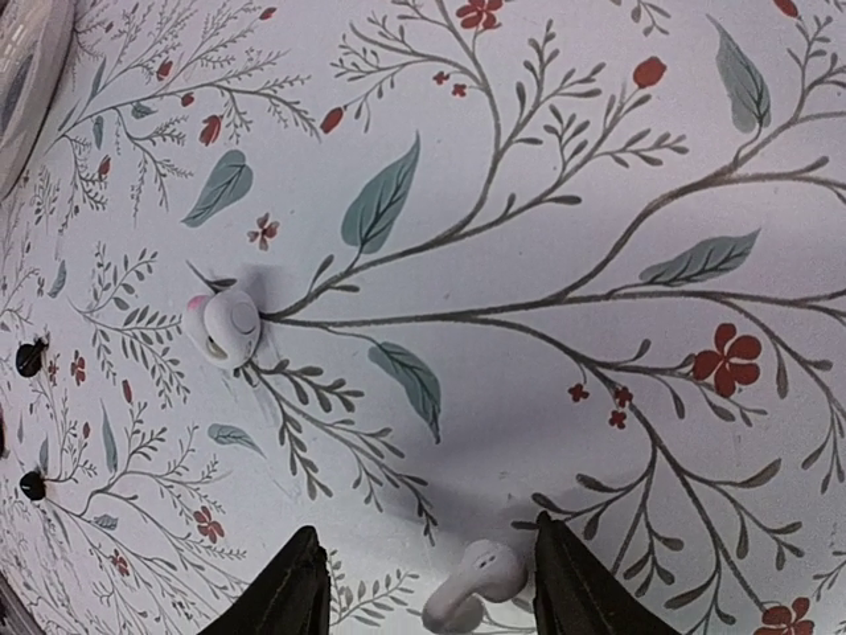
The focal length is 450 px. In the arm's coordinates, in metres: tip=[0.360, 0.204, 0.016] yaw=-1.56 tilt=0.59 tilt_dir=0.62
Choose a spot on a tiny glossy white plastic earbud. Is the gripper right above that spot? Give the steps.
Tiny glossy white plastic earbud: at (221, 323)
Spot straight below the gripper: (446, 527)
Gap right in the picture ≈ -0.056 m
Gap up in the picture ≈ 0.052 m
Picture right, in the arm's axes = (cos(yaw), sin(yaw)) = (cos(-1.56), sin(-1.56)) = (0.011, -1.000)
Picture up, in the arm's axes = (-sin(yaw), cos(yaw)) = (1.000, 0.011)
Move = gap right * picture right + gap up * picture up = -0.056 * (0.011, -1.000) + 0.052 * (1.000, 0.011) = (0.051, 0.057) m
Target = tip + move = (0.360, 0.204) + (0.051, 0.057) = (0.411, 0.261) m
Distance to move = sqrt(0.051^2 + 0.057^2) = 0.076 m
Lined up (within 0.02 m)? 0.076 >= 0.02, so no
